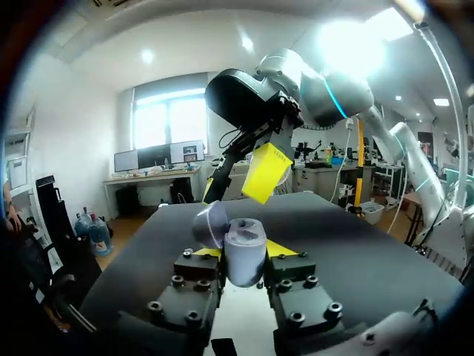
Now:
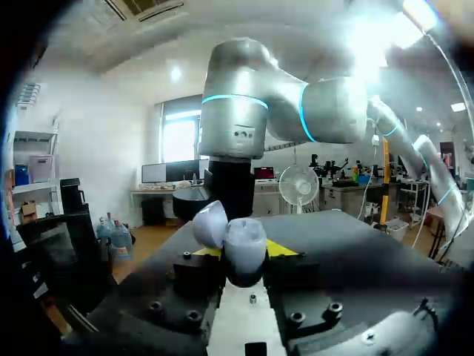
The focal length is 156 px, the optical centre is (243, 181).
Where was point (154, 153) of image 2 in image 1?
[125, 140]
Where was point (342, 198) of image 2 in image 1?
[315, 179]
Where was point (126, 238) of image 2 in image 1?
[103, 232]
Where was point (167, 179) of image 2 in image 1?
[140, 166]
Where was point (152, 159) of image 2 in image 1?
[124, 147]
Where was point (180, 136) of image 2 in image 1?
[151, 120]
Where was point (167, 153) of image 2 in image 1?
[138, 138]
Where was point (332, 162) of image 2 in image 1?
[304, 144]
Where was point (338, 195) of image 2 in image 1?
[311, 176]
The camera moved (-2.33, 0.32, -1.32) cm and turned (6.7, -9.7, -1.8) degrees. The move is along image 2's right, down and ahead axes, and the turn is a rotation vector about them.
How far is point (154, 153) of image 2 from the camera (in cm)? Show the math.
Same point in image 1: (125, 140)
Lens distortion: too large to triangulate
Depth ≈ 277.1 cm
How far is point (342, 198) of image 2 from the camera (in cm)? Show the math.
Same point in image 1: (315, 179)
Lens distortion: too large to triangulate
Depth ≈ 129.3 cm
